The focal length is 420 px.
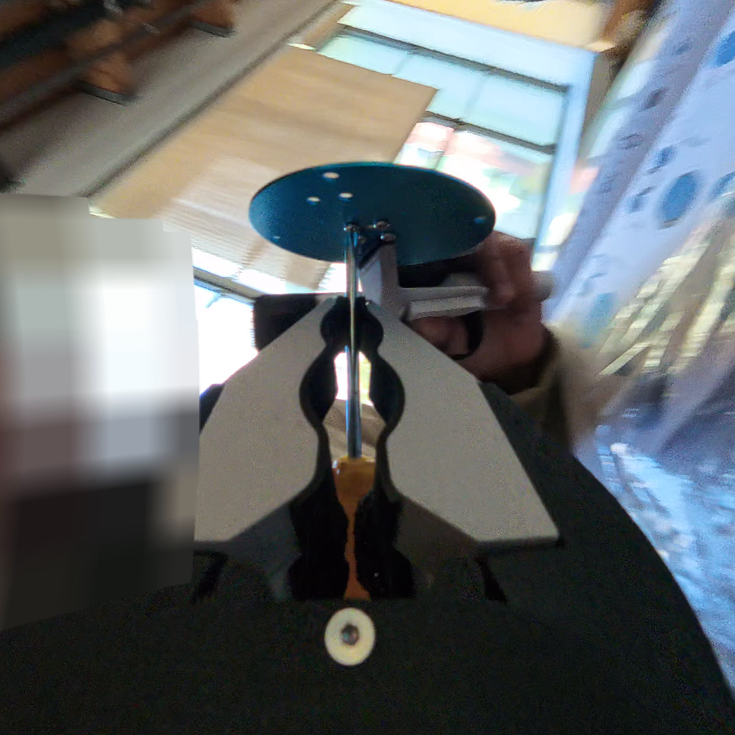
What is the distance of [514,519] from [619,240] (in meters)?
0.297

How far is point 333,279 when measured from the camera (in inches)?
96.10

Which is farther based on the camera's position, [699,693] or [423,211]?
[423,211]

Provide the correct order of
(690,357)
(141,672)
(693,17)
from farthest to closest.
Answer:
(693,17)
(690,357)
(141,672)

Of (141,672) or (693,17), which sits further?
(693,17)

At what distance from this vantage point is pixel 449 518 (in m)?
0.068

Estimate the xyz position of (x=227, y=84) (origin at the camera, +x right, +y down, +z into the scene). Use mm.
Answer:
(-1003, -2011, 2858)

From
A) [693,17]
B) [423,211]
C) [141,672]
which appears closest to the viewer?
[141,672]

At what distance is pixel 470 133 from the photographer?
3468mm

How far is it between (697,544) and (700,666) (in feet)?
0.372

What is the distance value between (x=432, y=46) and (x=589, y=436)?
4.956 metres

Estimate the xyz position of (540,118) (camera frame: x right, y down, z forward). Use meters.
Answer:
(1.561, -2.273, 3.755)

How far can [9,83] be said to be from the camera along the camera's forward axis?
84.64 inches

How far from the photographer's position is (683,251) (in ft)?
0.693

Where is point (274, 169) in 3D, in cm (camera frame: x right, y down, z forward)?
(-60.0, -126.4, 259.6)

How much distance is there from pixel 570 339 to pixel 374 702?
1.045 feet

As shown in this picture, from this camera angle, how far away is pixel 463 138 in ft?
11.217

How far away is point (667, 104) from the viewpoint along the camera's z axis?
28.8 centimetres

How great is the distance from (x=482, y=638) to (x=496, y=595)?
0.010 meters

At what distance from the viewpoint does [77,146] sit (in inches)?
91.53

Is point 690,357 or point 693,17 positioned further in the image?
point 693,17

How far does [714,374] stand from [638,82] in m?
0.298

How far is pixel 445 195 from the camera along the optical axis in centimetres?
11.7
